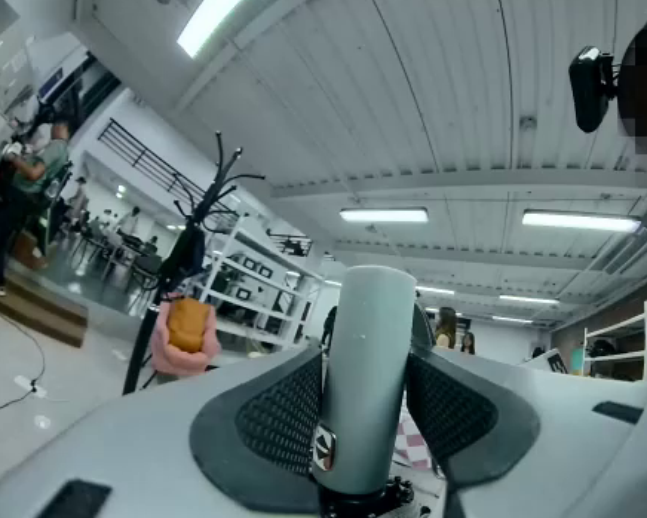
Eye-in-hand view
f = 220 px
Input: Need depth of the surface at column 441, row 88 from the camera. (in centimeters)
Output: Approximately 118.7 centimeters
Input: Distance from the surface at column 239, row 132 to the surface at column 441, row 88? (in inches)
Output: Approximately 94.7 inches
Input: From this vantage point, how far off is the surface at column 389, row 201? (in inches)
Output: Approximately 110.2 inches
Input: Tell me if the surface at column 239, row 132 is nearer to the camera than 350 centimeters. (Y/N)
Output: Y
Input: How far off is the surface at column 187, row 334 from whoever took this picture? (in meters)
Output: Approximately 2.071 meters
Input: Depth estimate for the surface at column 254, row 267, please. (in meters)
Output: Approximately 3.232 meters
